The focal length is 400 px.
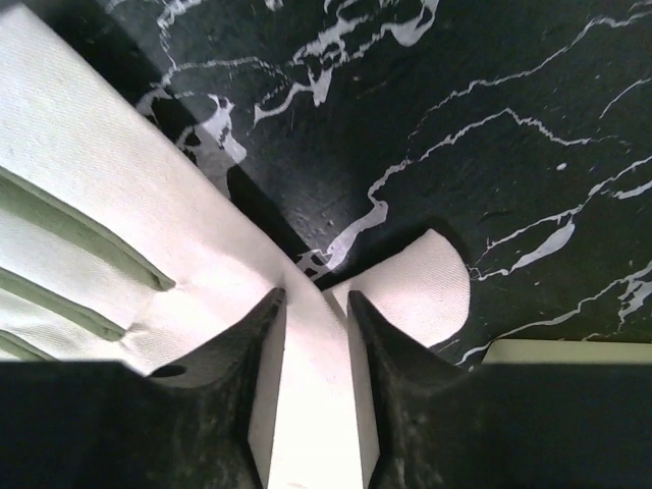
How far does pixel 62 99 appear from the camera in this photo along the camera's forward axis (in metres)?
0.10

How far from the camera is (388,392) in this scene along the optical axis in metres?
0.06

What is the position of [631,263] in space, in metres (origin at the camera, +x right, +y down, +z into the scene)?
(0.127, 0.006, 0.161)

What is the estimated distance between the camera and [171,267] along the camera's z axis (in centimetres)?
13.3

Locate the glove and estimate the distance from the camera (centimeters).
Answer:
(91, 205), 11.5 centimeters

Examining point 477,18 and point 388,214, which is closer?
point 477,18

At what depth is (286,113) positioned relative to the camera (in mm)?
119

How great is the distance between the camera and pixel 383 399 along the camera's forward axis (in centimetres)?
6.3

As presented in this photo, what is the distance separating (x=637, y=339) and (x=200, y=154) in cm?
21.1

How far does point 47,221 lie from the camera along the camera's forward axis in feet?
0.38

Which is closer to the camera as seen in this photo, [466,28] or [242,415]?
[242,415]

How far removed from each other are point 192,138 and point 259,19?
0.04m

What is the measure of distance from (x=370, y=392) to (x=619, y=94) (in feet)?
0.40

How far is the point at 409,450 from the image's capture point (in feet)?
0.19

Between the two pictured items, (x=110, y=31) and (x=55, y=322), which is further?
(x=55, y=322)

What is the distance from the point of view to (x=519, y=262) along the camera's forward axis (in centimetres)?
15.7

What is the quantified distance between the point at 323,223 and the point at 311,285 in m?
0.02

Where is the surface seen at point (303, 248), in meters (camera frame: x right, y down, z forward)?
(-0.006, 0.000, 0.146)
